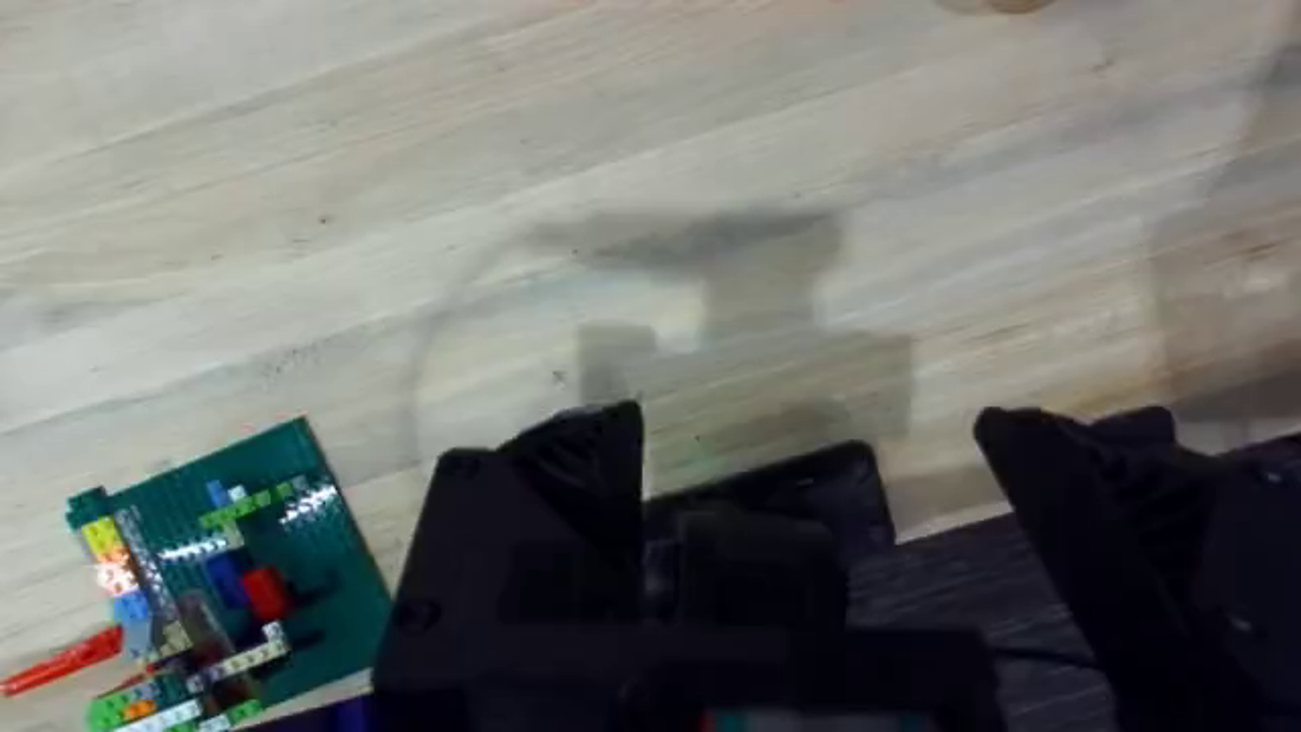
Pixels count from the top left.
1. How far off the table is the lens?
0.434 meters
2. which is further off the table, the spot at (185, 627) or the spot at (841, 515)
The spot at (185, 627)
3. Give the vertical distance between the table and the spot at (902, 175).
0.000 meters
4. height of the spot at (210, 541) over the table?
0.028 meters
